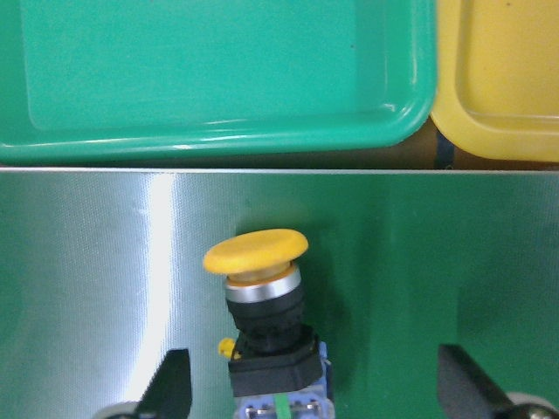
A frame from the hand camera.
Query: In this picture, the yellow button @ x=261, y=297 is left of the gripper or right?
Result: left
